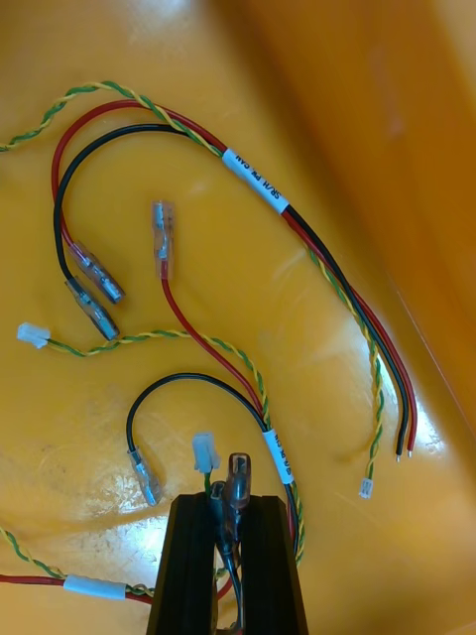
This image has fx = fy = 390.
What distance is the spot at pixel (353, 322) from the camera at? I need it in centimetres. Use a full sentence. The spot at pixel (353, 322) is at a depth of 12.7 centimetres.
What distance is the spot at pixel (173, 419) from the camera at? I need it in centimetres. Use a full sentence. The spot at pixel (173, 419) is at a depth of 13.7 centimetres.
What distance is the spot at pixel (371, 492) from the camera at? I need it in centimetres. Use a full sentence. The spot at pixel (371, 492) is at a depth of 14.7 centimetres.
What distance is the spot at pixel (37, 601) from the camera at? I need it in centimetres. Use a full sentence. The spot at pixel (37, 601) is at a depth of 16.3 centimetres.
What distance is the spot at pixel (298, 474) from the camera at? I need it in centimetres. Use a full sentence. The spot at pixel (298, 474) is at a depth of 14.4 centimetres.
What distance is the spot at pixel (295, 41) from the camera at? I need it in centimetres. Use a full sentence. The spot at pixel (295, 41) is at a depth of 9.6 centimetres.
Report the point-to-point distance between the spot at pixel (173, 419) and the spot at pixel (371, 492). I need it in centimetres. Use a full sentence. A straight line from the spot at pixel (173, 419) to the spot at pixel (371, 492) would be 8.0 centimetres long.
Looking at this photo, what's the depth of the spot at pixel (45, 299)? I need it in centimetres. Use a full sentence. From where the picture was taken, the spot at pixel (45, 299) is about 12.5 centimetres away.
